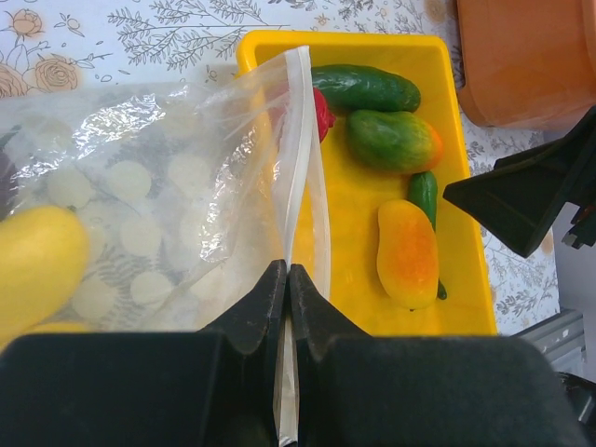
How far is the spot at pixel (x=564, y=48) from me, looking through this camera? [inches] approx. 14.5in
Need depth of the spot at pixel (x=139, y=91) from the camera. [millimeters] approx. 296mm
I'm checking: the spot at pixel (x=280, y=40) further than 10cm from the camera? yep
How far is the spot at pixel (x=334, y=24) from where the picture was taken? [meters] approx. 0.396m
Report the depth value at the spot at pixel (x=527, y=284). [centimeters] approx. 57.0cm
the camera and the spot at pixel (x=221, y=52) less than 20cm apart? nope
